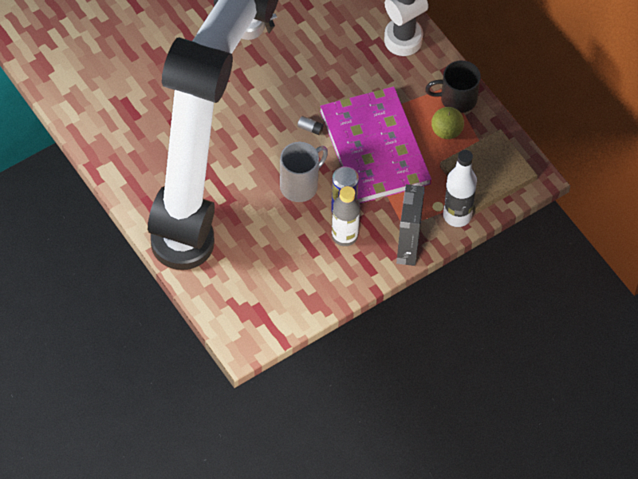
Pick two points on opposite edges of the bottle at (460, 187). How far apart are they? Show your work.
Physical size ≈ 5.9 cm
Edges: (446, 186), (475, 190)
Apparent size = √((475 - 446)² + (190 - 186)²) = 29 px
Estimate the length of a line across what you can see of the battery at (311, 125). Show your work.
Physical size ≈ 5.3 cm
Edges: (299, 120), (321, 130)
Apparent size = √((321 - 299)² + (130 - 120)²) = 24 px
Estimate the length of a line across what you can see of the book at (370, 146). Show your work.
Physical size ≈ 17.1 cm
Edges: (338, 159), (411, 130)
Apparent size = √((411 - 338)² + (159 - 130)²) = 79 px
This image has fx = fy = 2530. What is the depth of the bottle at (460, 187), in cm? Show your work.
Depth = focal length · physical size / apparent size = 2530 · 5.9 / 29 = 514.7 cm
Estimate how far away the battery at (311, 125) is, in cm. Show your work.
Depth = focal length · physical size / apparent size = 2530 · 5.3 / 24 = 558.7 cm
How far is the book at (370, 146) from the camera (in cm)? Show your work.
Depth = focal length · physical size / apparent size = 2530 · 17.1 / 79 = 547.6 cm
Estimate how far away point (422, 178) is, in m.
5.322
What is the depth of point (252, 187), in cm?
532.8
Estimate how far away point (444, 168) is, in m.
5.341
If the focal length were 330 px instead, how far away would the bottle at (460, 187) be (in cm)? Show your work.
Depth = focal length · physical size / apparent size = 330 · 5.9 / 29 = 67.1 cm
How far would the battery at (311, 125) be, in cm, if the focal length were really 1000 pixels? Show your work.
Depth = focal length · physical size / apparent size = 1000 · 5.3 / 24 = 220.8 cm
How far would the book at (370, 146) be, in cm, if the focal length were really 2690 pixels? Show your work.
Depth = focal length · physical size / apparent size = 2690 · 17.1 / 79 = 582.3 cm
